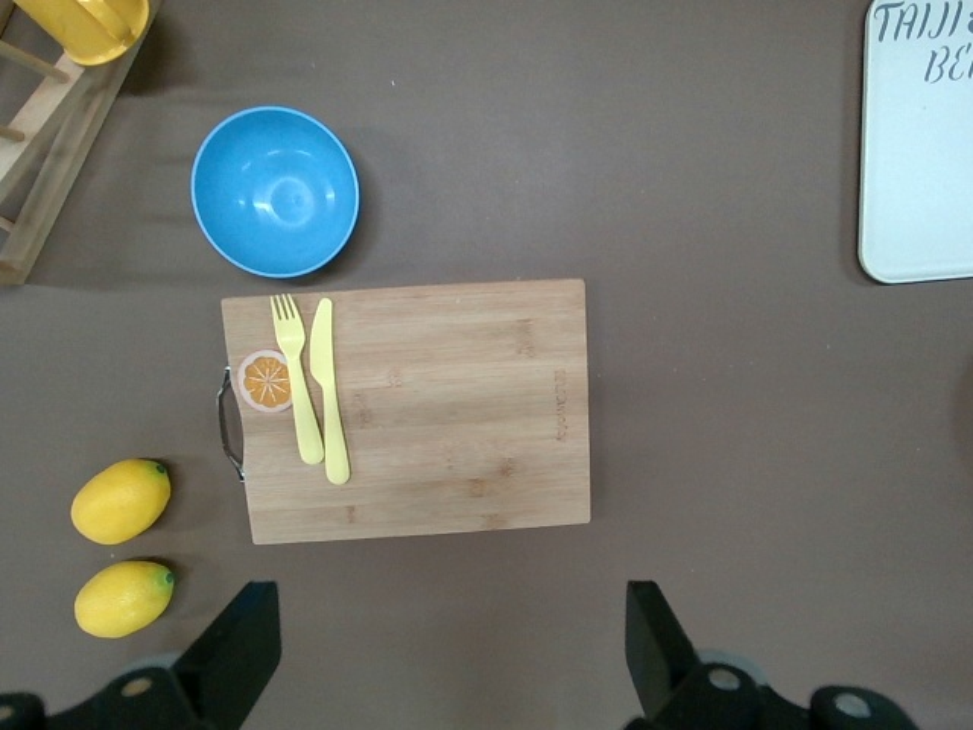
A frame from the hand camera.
Prompt: With columns numbered from the right edge, is the column shift that would bring the orange at (262, 379) to the centre negative or positive? Format: JSON
Response: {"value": "negative"}

Prompt: Suppose the lens faces north horizontally: is the orange at (262, 379) more to the west or east of the image centre? Format: JSON
Response: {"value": "west"}

